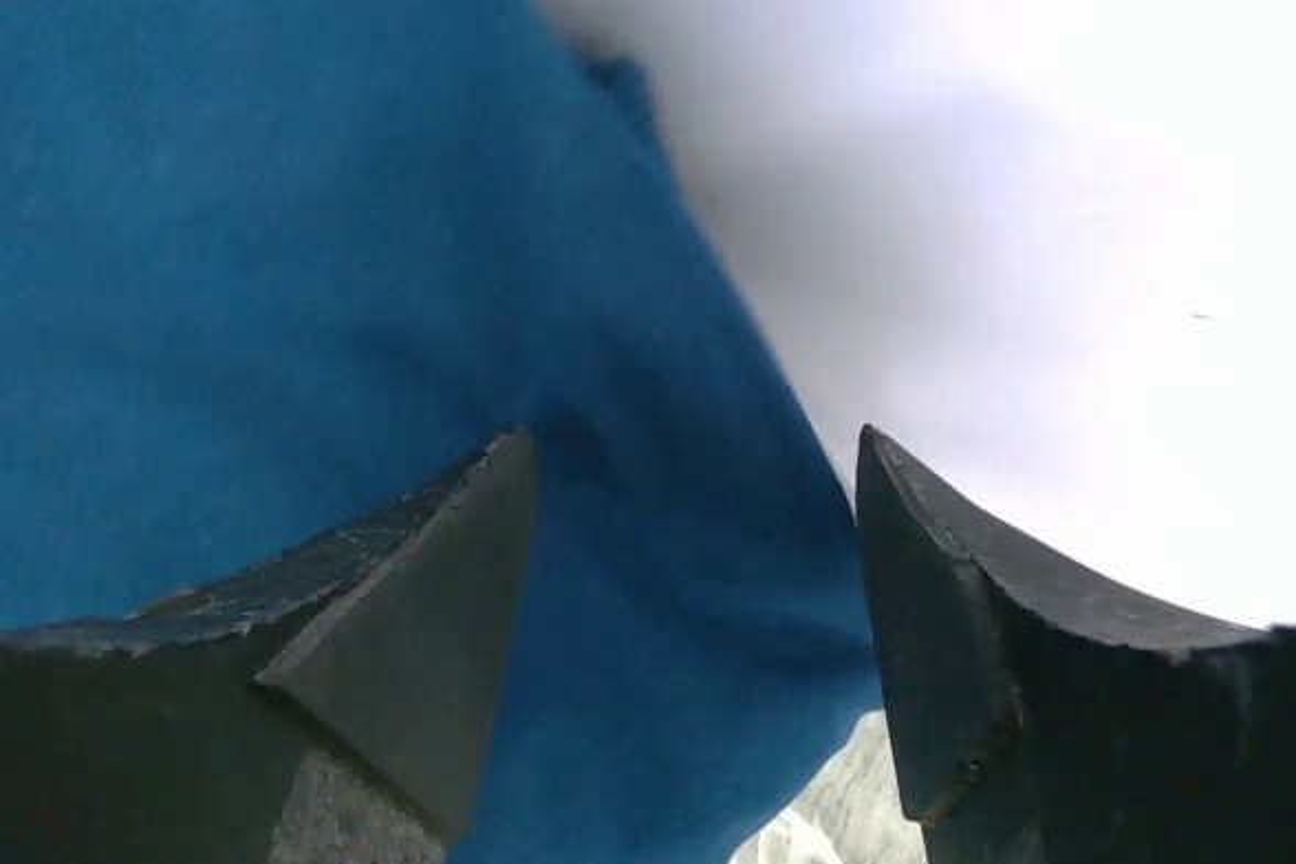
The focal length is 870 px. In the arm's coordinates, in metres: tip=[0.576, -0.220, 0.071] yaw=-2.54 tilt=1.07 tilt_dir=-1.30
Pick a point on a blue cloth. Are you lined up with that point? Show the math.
Blue cloth: pixel (336, 230)
Spot straight below the gripper: (657, 452)
Offset right in the picture ≈ -0.055 m
Offset up in the picture ≈ 0.040 m
Picture right, in the arm's axes = (cos(yaw), sin(yaw)) = (cos(-2.54), sin(-2.54)) = (-0.824, -0.566)
Picture up, in the arm's axes = (-sin(yaw), cos(yaw)) = (0.566, -0.824)
Move = offset right · picture right + offset up · picture up = -0.055 · (-0.824, -0.566) + 0.040 · (0.566, -0.824) = (0.068, -0.002) m
Target = tip + move = (0.576, -0.220) + (0.068, -0.002) = (0.644, -0.222) m
Length of the move = √(0.068² + (-0.002)²) = 0.068 m
Lined up (within 0.02 m)? 0.068 ≥ 0.02, so no
